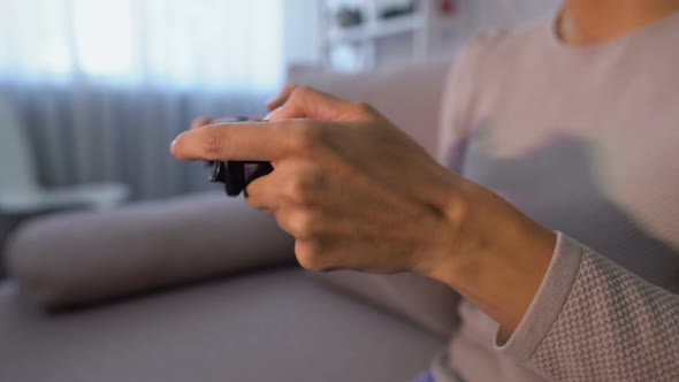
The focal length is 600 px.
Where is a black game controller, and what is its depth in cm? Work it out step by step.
Location: (237, 172)
Endpoints: (224, 190), (249, 119)
Apparent size = sqrt((249 - 224)^2 + (190 - 119)^2) = 75 px
Physical size ≈ 4.6 cm
Depth = focal length * physical size / apparent size = 600 * 4.6 / 75 = 36.8 cm
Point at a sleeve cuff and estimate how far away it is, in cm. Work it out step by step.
Location: (546, 300)
Endpoints: (515, 359), (577, 242)
Apparent size = sqrt((577 - 515)^2 + (359 - 242)^2) = 132 px
Physical size ≈ 7.8 cm
Depth = focal length * physical size / apparent size = 600 * 7.8 / 132 = 35.5 cm
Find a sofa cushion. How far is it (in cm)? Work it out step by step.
Location: (143, 247)
Endpoints: (9, 266), (285, 234)
Apparent size = sqrt((285 - 9)^2 + (266 - 234)^2) = 278 px
Physical size ≈ 35.5 cm
Depth = focal length * physical size / apparent size = 600 * 35.5 / 278 = 76.6 cm
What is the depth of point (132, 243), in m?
0.747
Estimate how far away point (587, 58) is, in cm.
54.6
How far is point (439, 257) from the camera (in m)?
0.353
